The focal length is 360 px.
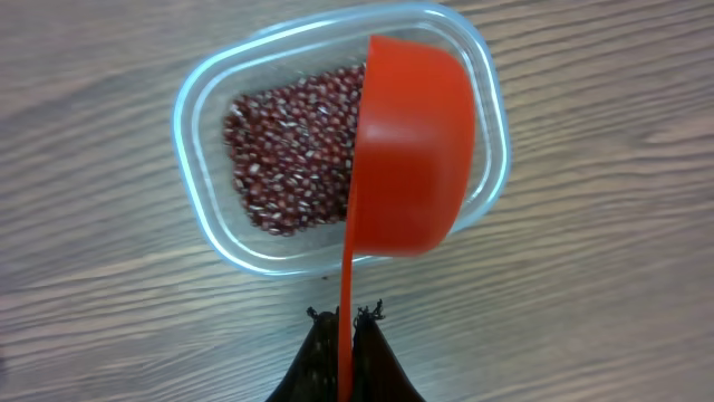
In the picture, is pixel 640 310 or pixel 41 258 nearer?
pixel 41 258

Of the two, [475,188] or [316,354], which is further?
[475,188]

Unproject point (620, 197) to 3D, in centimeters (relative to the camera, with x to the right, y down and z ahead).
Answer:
(19.7, -0.2, 26.5)

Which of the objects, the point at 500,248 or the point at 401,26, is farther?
the point at 500,248

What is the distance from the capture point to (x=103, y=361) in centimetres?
24.7

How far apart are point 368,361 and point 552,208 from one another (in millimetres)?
241

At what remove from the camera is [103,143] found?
0.23 meters

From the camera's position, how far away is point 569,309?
27.1 cm

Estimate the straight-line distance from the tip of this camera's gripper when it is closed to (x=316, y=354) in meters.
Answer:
0.03

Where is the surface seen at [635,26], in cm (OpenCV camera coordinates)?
(19.9, -12.2, 25.4)

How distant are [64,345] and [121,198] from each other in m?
0.11

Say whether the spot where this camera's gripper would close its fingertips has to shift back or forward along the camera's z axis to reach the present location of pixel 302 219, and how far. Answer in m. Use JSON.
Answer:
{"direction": "forward", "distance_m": 0.119}

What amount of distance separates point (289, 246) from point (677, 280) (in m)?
0.30

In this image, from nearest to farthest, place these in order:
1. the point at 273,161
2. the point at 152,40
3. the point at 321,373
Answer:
the point at 321,373 → the point at 273,161 → the point at 152,40

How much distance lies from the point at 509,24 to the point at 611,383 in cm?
28.2

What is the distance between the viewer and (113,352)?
24.7 cm

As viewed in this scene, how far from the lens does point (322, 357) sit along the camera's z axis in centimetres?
6.7

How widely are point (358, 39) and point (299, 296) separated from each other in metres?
0.17

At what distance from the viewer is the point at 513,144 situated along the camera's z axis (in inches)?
10.04

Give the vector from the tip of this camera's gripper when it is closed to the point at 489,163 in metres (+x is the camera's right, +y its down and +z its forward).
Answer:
(0.069, -0.053, 0.090)

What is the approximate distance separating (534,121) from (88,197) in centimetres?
30.7

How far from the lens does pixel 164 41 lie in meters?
0.23

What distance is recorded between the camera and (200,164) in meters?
0.17

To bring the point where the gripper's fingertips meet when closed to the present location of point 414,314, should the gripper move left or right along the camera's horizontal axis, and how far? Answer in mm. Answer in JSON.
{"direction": "right", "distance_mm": 44}

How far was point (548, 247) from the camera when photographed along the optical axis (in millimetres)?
265

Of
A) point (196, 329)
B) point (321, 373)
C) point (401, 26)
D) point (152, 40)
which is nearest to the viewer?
point (321, 373)

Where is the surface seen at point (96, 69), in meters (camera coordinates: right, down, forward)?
(-0.164, -0.082, 0.228)
